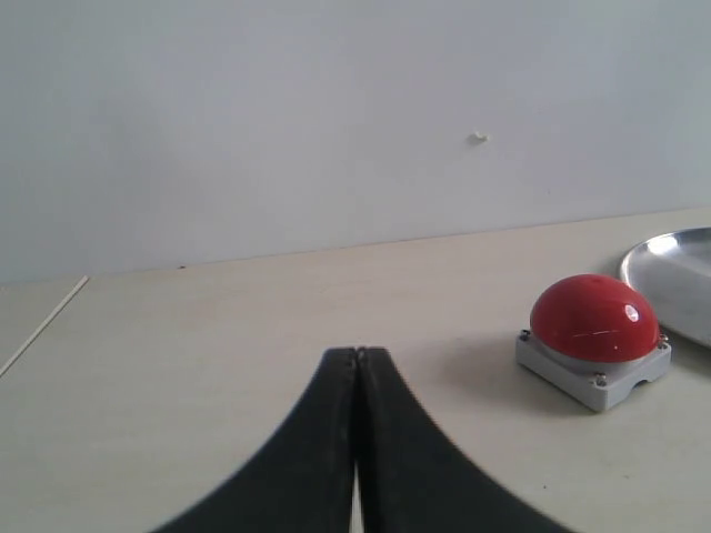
[INFO] distance camera to the red button at (594, 319): 40.0 cm
[INFO] Distance (the red button at (594, 319), the point at (589, 126)): 32.6 cm
[INFO] the point at (31, 147) observed depth: 63.7 cm
[INFO] further back: the point at (548, 136) or the point at (664, 385): the point at (548, 136)
[INFO] further back: the point at (653, 505) or the point at (589, 126): the point at (589, 126)
[INFO] the point at (90, 263) distance from lens: 71.3 cm
